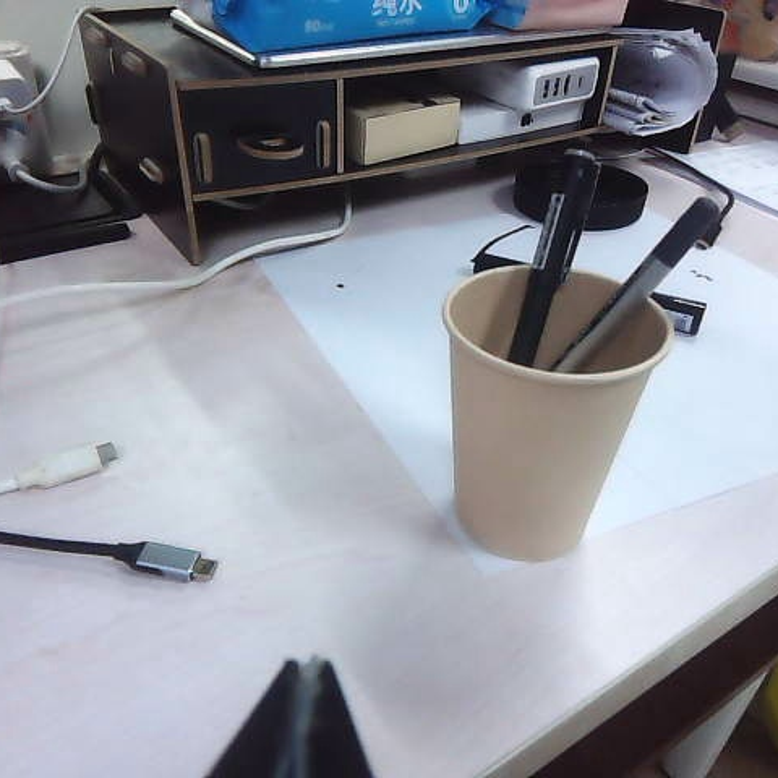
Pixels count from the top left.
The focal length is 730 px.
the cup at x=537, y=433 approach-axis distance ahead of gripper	134 millimeters
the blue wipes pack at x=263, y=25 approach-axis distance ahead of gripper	413 millimeters
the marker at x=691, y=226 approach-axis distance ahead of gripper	171 millimeters
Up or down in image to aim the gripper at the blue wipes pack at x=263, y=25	up
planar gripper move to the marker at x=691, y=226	right 107 millimeters, up 10 millimeters
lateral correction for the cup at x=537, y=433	right
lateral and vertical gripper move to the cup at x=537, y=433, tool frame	right 57 millimeters, down 46 millimeters
